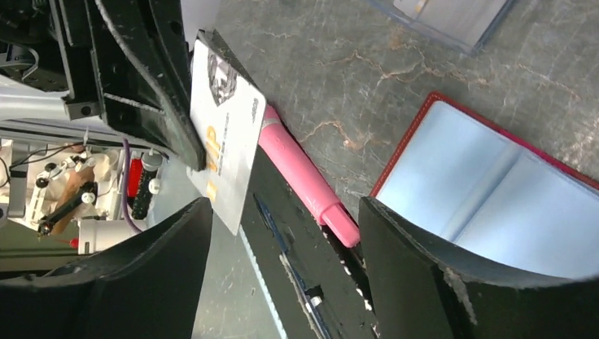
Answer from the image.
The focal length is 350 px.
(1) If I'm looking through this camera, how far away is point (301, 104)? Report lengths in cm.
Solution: 38.7 centimeters or so.
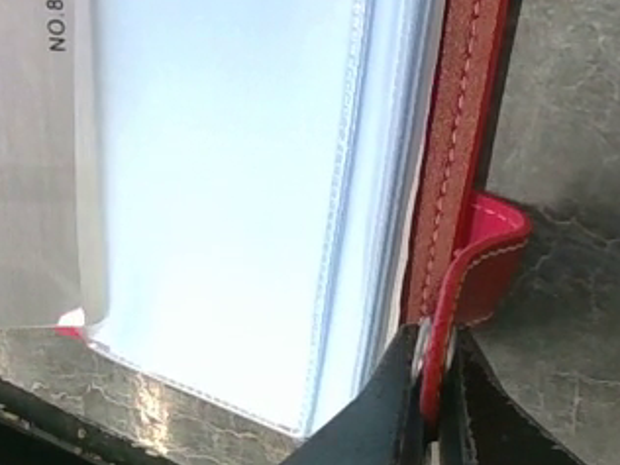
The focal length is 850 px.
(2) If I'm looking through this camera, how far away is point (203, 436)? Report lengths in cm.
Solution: 19.8 centimeters or so.
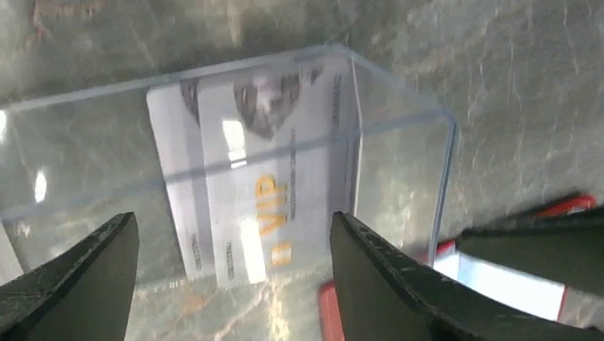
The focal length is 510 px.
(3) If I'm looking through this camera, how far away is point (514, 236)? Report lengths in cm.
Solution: 19.1 centimeters or so.
